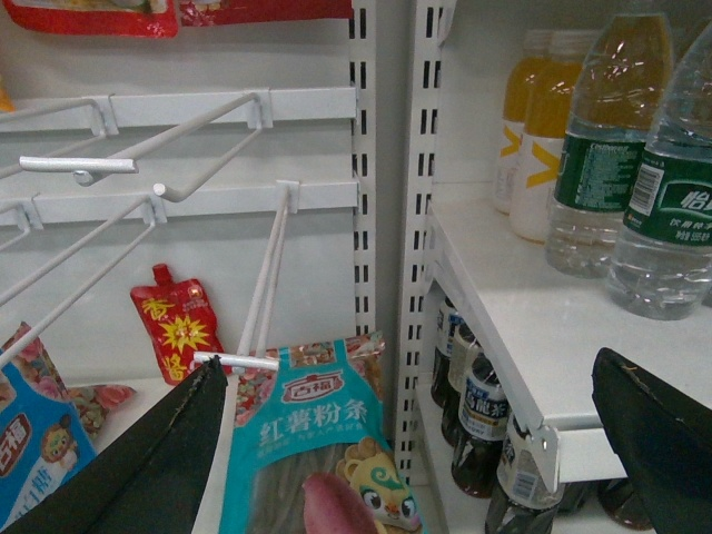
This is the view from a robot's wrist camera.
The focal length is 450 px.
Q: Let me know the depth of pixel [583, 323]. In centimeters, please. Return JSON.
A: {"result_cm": 33.2}
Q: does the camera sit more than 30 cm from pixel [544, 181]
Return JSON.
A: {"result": true}
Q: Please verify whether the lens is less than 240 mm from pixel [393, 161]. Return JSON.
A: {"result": false}
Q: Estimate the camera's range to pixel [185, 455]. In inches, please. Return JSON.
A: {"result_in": 3.2}
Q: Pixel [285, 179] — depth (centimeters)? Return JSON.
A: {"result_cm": 50.1}
